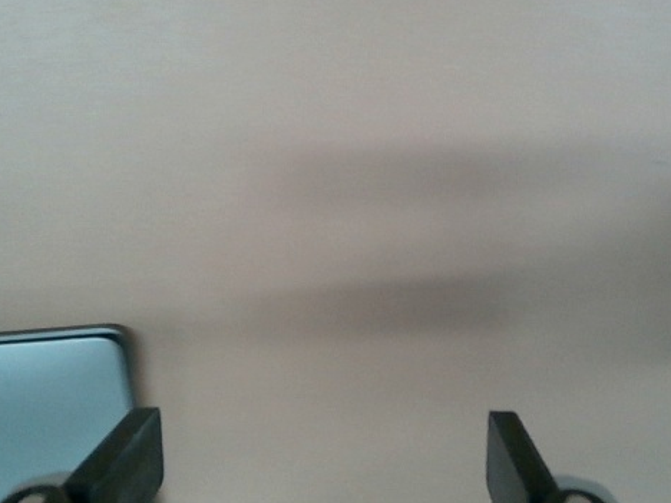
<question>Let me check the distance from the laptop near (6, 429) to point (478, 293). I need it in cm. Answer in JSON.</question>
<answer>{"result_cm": 28.9}</answer>
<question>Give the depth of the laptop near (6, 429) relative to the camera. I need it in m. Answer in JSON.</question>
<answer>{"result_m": 0.335}</answer>
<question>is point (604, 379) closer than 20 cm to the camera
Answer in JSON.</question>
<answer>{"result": false}</answer>
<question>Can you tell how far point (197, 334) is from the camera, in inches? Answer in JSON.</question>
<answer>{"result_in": 13.3}</answer>
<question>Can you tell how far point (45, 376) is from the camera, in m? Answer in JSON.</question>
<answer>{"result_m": 0.327}</answer>
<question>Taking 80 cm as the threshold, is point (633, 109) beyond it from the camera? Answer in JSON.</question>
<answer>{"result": false}</answer>
